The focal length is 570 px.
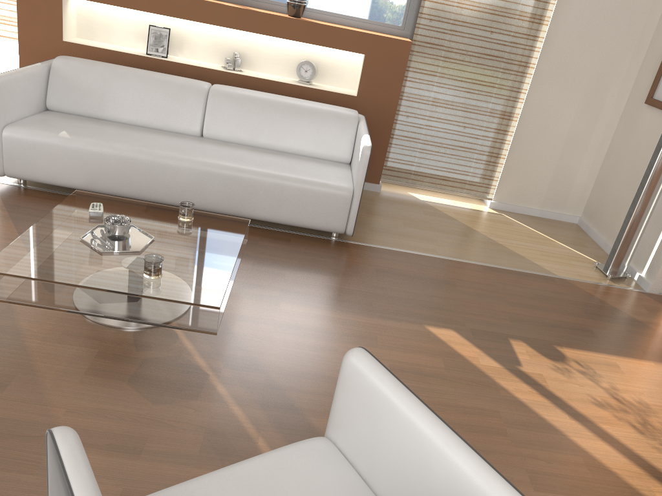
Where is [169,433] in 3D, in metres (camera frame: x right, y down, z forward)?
(-0.56, 0.64, 1.98)

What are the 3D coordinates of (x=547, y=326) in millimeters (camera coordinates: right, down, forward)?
(1201, 436, 3183)

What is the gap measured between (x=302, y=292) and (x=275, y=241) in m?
0.61

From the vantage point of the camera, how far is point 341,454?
1.52 m

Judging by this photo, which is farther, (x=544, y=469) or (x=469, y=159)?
(x=469, y=159)

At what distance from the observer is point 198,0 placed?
4169 millimetres

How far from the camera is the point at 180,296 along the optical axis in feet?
7.27

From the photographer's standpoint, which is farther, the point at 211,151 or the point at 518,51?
the point at 518,51

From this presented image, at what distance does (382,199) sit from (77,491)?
3.83m

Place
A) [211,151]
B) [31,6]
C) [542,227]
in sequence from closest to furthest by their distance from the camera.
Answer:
1. [211,151]
2. [31,6]
3. [542,227]

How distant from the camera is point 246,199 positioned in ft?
11.6

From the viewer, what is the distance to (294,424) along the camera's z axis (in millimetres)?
2126

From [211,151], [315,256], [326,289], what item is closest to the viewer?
[326,289]

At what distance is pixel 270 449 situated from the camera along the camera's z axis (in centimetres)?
199

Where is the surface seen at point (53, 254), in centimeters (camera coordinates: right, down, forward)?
(-112, 2, 232)

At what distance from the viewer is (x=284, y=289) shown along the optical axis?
3021 millimetres

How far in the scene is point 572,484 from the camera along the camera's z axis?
6.93ft

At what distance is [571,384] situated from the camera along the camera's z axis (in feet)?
8.87

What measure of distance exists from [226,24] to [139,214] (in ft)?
6.76

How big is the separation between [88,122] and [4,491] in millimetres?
2695

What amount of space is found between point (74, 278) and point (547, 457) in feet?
6.38

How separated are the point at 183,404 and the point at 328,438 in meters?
0.76

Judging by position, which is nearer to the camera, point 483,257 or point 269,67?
point 483,257
